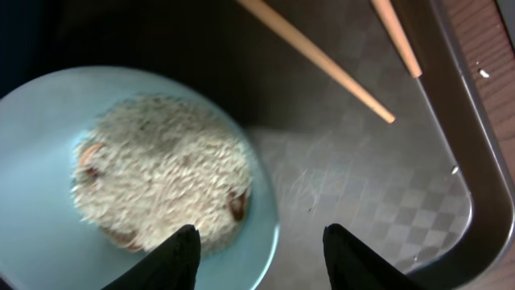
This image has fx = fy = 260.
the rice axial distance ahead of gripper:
4.3 centimeters.
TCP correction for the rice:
4.9 centimeters left and 0.0 centimeters up.
